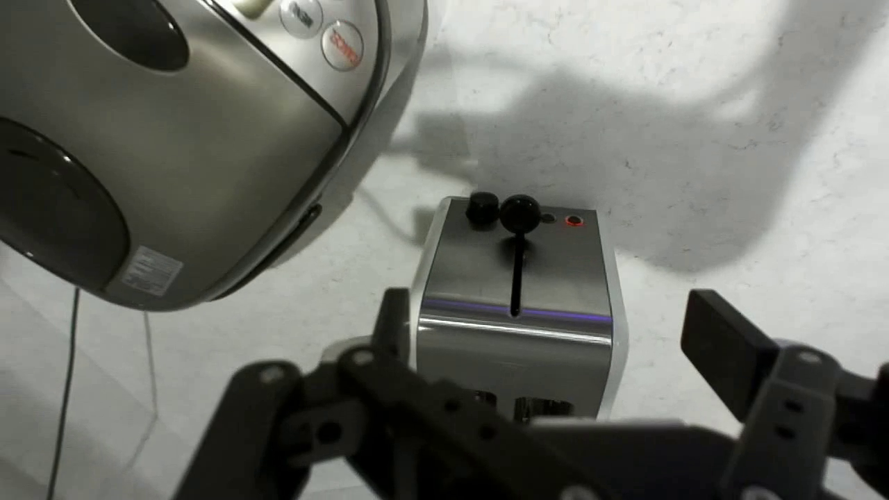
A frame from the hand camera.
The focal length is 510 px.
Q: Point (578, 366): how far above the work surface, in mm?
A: 186 mm
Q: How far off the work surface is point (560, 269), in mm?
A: 114 mm
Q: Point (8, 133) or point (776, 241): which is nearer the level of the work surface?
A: point (776, 241)
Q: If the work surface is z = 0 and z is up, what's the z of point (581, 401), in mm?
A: 188 mm
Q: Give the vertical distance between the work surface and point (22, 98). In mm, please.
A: 214 mm
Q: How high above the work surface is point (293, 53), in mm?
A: 182 mm
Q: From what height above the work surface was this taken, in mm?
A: 425 mm
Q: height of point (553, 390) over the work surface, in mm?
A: 188 mm
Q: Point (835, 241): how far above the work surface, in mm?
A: 0 mm
